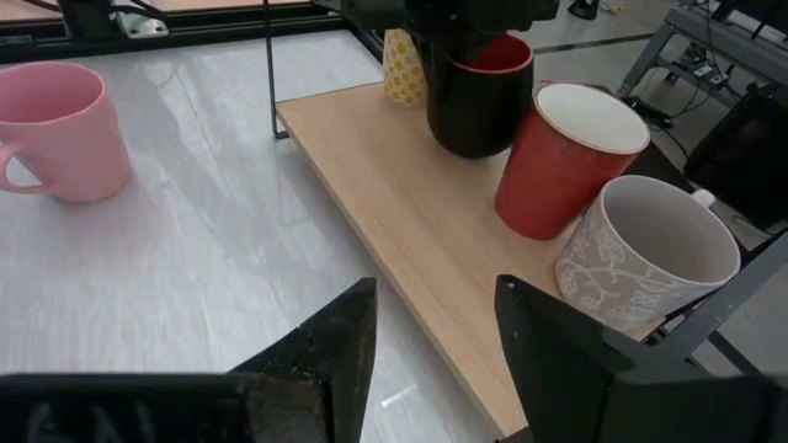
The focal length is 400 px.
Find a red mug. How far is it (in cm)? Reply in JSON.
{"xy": [563, 156], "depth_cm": 29.8}
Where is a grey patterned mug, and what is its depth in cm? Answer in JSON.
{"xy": [639, 257], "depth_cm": 25.4}
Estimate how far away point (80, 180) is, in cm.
34.5
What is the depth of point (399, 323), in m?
0.351
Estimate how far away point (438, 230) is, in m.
0.367
